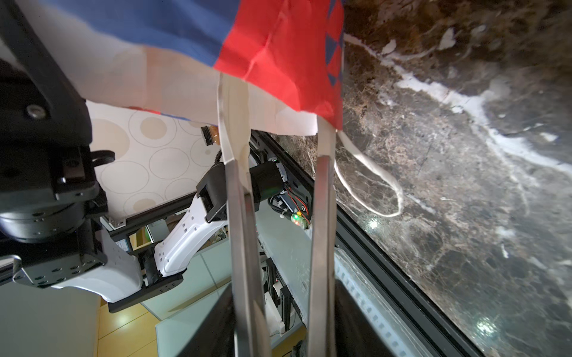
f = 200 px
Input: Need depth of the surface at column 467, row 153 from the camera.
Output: 13.2 centimeters
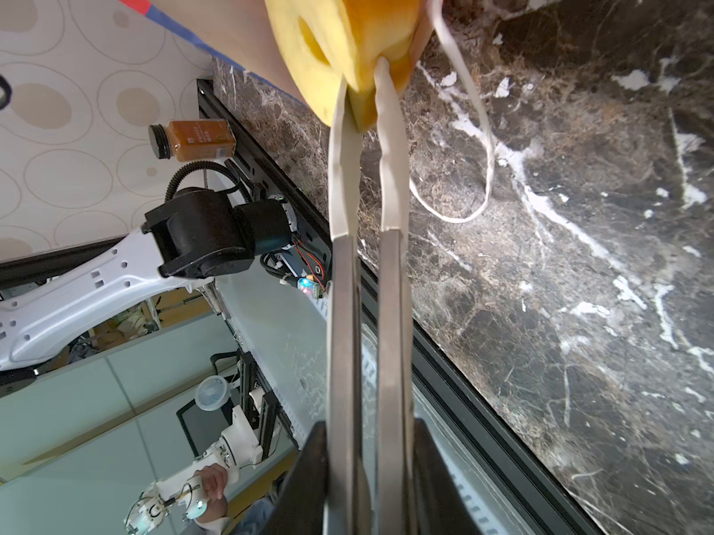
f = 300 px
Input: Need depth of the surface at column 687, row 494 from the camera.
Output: 16.4 centimeters
